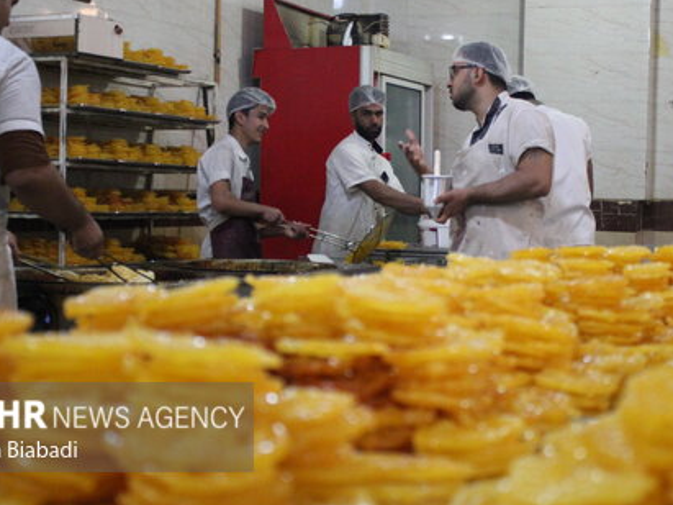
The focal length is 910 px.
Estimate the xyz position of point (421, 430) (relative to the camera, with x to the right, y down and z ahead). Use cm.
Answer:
(11, 22, 113)

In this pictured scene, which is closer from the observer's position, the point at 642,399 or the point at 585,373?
the point at 642,399

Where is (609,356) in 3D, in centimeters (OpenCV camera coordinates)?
(48, 18, 158)

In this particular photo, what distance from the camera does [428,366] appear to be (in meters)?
1.15

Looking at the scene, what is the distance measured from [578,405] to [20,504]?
0.85 metres

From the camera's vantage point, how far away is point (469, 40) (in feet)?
24.6

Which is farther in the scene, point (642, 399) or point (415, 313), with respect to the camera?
point (415, 313)

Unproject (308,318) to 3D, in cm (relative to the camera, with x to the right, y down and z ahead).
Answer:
(-4, 9, 120)

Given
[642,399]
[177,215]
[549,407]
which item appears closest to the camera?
[642,399]

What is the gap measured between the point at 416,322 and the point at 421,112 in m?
6.32

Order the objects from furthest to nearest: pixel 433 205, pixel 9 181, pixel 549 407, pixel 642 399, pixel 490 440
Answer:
pixel 433 205, pixel 9 181, pixel 549 407, pixel 490 440, pixel 642 399

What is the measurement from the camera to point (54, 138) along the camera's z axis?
4843 millimetres

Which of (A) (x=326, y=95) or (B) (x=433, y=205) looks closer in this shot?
(B) (x=433, y=205)

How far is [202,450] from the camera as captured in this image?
876mm

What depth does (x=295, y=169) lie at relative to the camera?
6.72 m

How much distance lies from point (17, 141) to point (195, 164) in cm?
300

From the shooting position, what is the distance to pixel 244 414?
3.10 ft

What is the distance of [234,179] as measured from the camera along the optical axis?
16.7 feet

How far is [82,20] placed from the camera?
456 cm

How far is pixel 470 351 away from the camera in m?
1.16

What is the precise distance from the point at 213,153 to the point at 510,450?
407cm

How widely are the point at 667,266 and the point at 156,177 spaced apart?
460cm

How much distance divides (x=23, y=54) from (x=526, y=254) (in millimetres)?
1680
